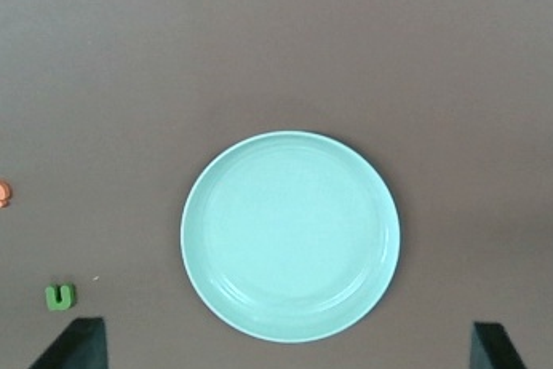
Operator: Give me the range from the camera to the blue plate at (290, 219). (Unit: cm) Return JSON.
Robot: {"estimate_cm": 57.5}
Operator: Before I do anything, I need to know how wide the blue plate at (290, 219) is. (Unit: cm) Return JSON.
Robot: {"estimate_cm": 19.7}
